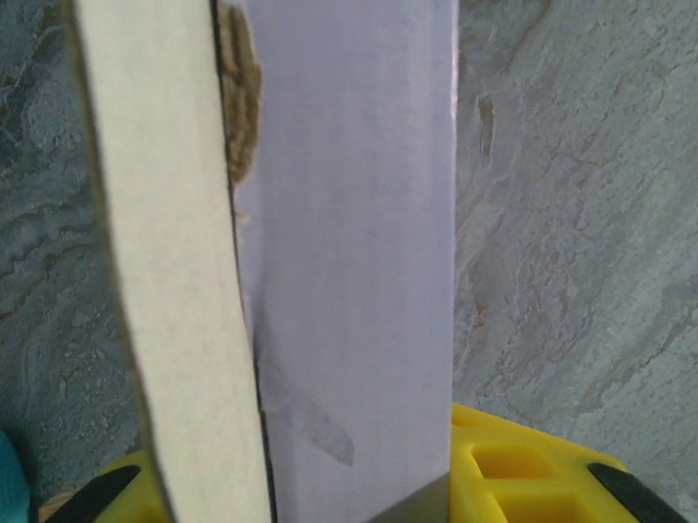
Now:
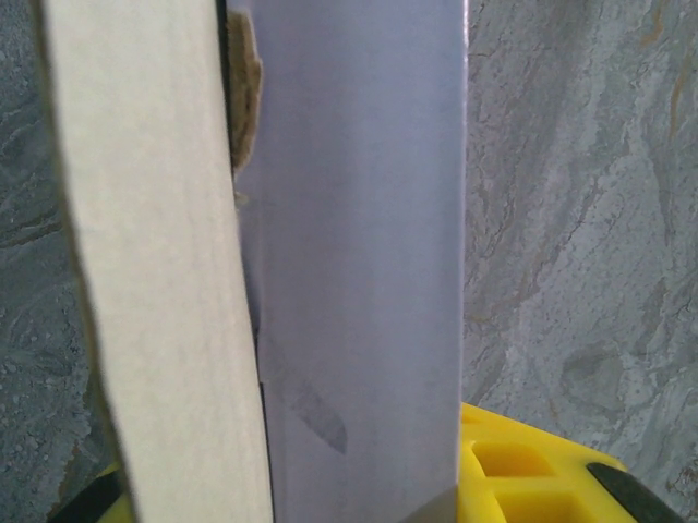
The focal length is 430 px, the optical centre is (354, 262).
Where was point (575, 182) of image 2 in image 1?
[666, 308]
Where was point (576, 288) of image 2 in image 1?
[643, 414]
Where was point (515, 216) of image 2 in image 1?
[593, 328]
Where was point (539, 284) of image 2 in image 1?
[603, 401]
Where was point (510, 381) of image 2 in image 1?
hidden
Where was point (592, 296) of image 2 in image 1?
[659, 427]
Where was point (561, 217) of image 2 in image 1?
[642, 340]
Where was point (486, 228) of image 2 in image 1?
[560, 333]
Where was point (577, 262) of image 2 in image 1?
[650, 388]
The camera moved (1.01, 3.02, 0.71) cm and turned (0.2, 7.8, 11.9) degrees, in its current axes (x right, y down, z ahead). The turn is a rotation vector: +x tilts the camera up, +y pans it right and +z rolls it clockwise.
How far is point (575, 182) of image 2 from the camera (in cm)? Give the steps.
Same point in image 1: (666, 308)
Lens distortion: small
Without the rotation = (666, 308) rotated by (-0.2, -7.8, -11.9) degrees = (587, 251)
Disparity in y = 251 - 182 = 69 px
Pixels from centre = 251 - 262 = -11 px
Depth = (focal length · move down - pixels from centre · move ahead) / disparity = (430 · 3.02 - (-11) · 0.71) / 69 = (1298.6 - (-7.81)) / 69 = 1306.41 / 69 = 18.9 cm
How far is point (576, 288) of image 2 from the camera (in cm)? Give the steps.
Same point in image 1: (643, 414)
Lens distortion: small
Without the rotation = (643, 414) rotated by (-0.2, -7.8, -11.9) degrees = (588, 351)
Disparity in y = 351 - 288 = 63 px
Pixels from centre = 351 - 262 = 89 px
Depth = (focal length · move down - pixels from centre · move ahead) / disparity = (430 · 3.02 - 89 · 0.71) / 63 = (1298.6 - 63.19) / 63 = 1235.41 / 63 = 19.6 cm
